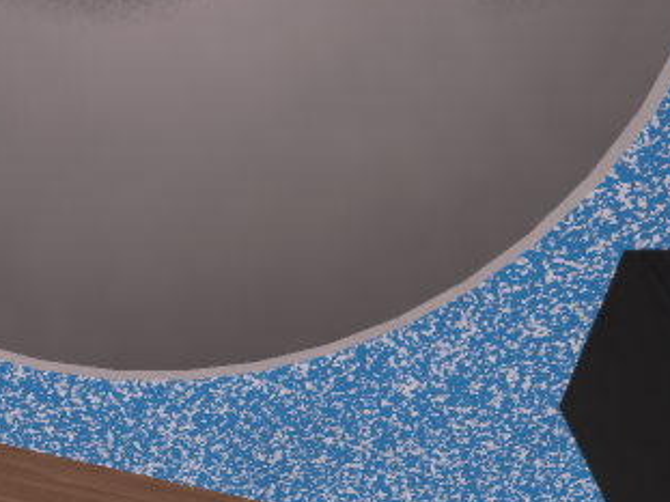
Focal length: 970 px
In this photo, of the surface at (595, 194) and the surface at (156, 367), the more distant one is the surface at (595, 194).
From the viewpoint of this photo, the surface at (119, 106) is 0.23 metres away.
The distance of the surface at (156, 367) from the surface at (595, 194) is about 0.15 metres.
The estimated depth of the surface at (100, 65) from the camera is 0.23 metres.
